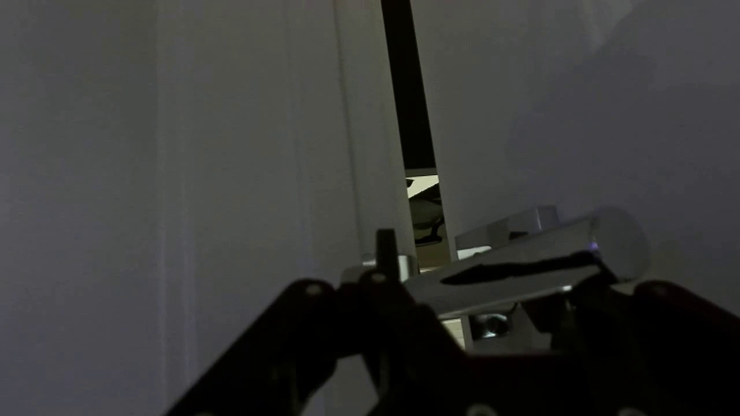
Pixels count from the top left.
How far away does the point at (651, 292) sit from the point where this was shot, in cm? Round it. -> 12 centimeters
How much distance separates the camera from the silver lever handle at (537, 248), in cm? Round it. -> 13 centimeters
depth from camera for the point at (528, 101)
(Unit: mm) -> 229 millimeters
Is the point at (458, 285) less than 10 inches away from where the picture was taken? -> Yes
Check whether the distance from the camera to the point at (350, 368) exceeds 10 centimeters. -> Yes
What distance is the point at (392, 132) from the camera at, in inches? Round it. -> 11 inches
